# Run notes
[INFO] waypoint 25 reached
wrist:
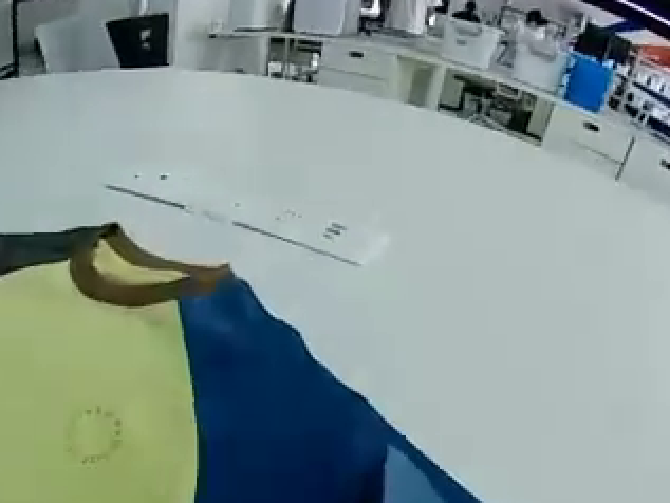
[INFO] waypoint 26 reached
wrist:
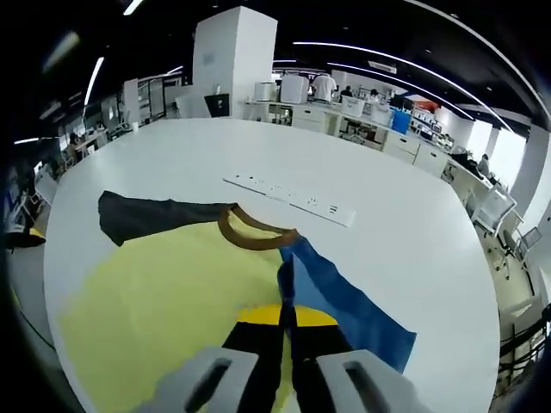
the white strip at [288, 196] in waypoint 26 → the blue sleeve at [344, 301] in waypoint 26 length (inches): 9.0
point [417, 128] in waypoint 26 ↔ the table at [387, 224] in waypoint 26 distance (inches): 231.0
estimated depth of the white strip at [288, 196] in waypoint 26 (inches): 14.2
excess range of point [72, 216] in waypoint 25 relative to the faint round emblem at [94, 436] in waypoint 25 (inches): 7.4
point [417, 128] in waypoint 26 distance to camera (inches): 150.7
